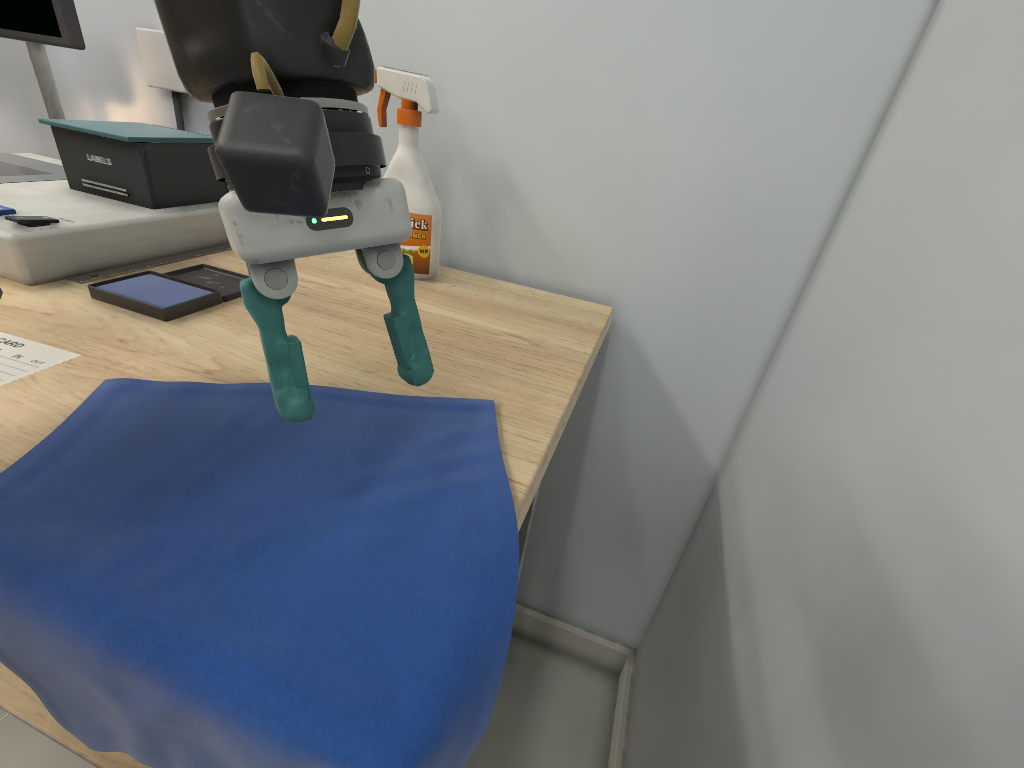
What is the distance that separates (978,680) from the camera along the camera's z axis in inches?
9.14

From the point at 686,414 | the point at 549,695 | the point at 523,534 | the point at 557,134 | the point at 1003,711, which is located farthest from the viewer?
the point at 549,695

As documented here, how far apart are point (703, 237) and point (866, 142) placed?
205mm

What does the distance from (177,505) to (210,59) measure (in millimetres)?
245

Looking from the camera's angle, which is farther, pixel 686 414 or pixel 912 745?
pixel 686 414

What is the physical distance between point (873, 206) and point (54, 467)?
0.767 m

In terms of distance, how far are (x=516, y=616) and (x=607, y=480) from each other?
1.643 feet

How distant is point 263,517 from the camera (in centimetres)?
28.6

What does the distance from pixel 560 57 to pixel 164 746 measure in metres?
0.782

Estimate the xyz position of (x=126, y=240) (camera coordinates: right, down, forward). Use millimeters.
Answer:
(-493, -184, 594)

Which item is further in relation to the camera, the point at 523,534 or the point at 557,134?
the point at 523,534

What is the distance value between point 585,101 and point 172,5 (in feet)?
1.929

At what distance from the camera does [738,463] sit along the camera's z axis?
730 millimetres

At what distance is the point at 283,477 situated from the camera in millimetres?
318

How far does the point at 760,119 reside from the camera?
591 millimetres

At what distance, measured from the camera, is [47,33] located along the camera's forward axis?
0.698m

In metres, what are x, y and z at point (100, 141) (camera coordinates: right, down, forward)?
(-0.550, -0.324, 0.621)

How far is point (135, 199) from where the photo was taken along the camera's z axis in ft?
2.118

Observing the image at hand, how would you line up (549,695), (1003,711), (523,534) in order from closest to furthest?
(1003,711)
(523,534)
(549,695)

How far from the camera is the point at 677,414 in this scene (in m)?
0.803

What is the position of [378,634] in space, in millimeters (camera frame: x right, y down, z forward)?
(-67, 126, 234)

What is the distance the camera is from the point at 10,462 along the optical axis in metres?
0.301

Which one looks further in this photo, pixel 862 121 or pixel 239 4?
pixel 862 121
